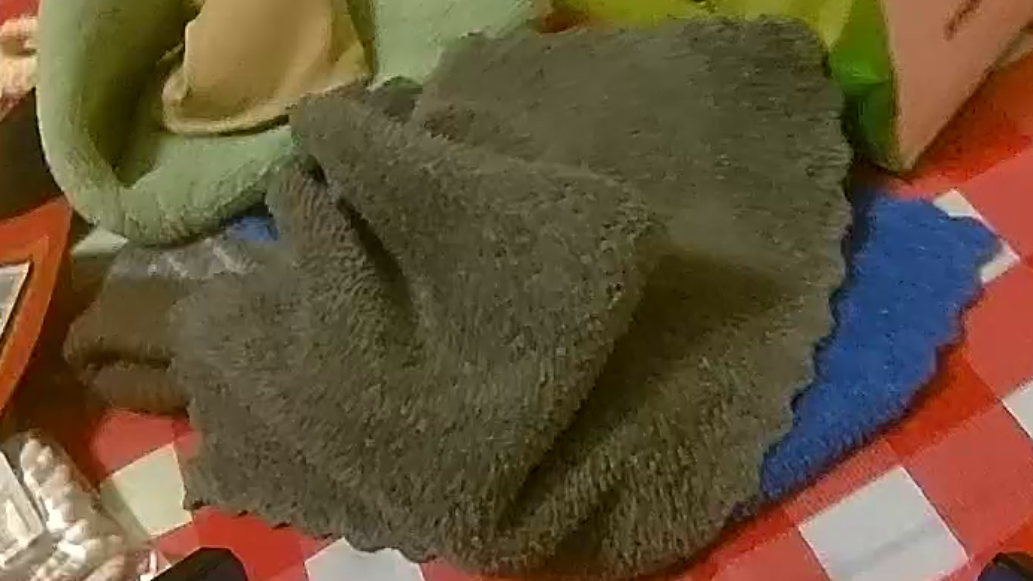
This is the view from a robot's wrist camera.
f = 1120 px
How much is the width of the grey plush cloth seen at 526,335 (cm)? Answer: I'd estimate 16.1 cm.
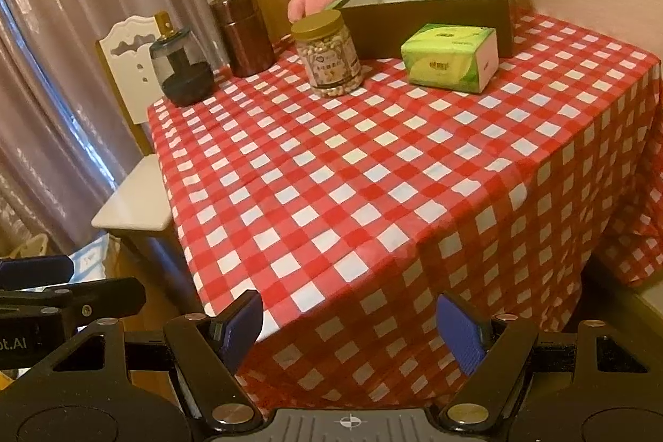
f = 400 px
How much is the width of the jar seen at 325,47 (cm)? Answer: I'd estimate 9.4 cm.
